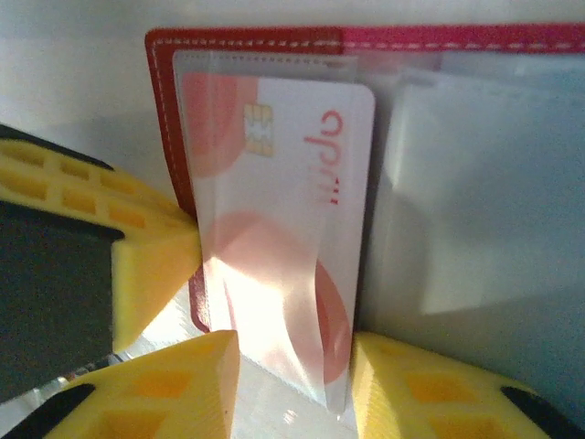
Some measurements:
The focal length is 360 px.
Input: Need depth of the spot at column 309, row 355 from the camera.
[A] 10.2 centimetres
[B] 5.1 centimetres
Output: [A]
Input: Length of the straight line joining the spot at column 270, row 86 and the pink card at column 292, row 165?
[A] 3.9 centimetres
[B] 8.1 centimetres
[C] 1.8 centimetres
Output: [C]
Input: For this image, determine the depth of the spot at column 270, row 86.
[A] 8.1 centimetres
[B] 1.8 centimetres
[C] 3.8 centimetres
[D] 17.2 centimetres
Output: [A]
